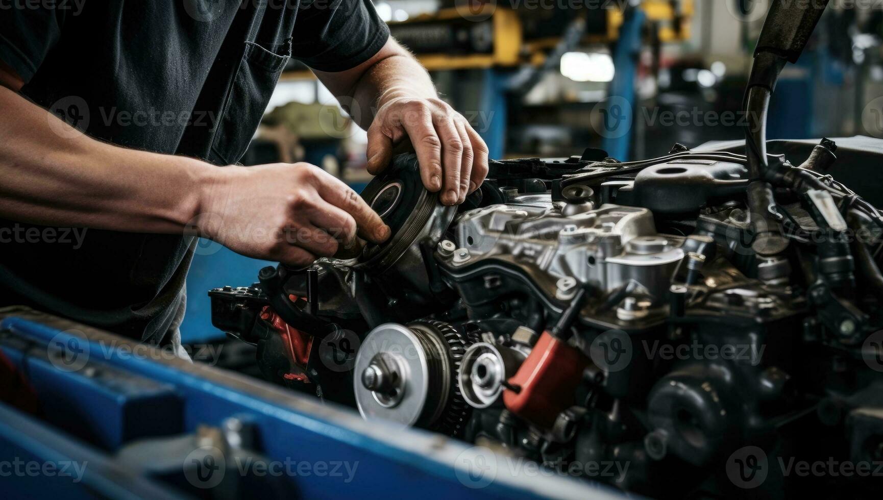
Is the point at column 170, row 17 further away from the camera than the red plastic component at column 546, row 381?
yes
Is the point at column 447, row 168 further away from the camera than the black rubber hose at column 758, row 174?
yes
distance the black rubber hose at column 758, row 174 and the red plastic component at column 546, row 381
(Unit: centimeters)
28.1 centimeters
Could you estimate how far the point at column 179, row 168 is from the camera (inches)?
41.1 inches
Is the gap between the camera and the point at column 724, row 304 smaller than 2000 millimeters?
yes
